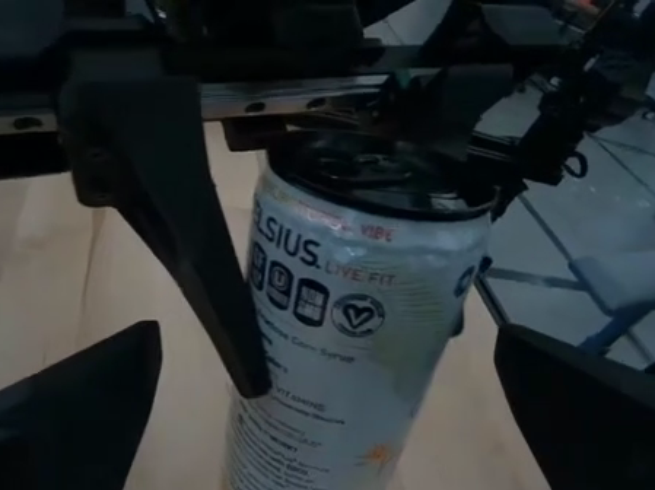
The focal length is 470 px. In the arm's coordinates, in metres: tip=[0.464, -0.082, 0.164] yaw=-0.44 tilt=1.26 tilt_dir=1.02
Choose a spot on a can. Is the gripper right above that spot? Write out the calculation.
Can: pixel (371, 232)
Where the gripper would land: (341, 349)
Gap right in the image ≈ -0.004 m
Gap up in the image ≈ 0.006 m
Image right, in the arm's axes = (cos(yaw), sin(yaw)) = (cos(-0.44), sin(-0.44)) = (0.905, -0.426)
Image up, in the arm's axes = (-sin(yaw), cos(yaw)) = (0.426, 0.905)
Move = gap right · image right + gap up · image up = -0.004 · (0.905, -0.426) + 0.006 · (0.426, 0.905) = (-0.001, 0.007) m
Goal = tip + move = (0.464, -0.082) + (-0.001, 0.007) = (0.463, -0.075) m
Distance to move = √((-0.001)² + 0.007²) = 0.007 m
Lined up (within 0.02 m)? 0.007 < 0.02, so yes
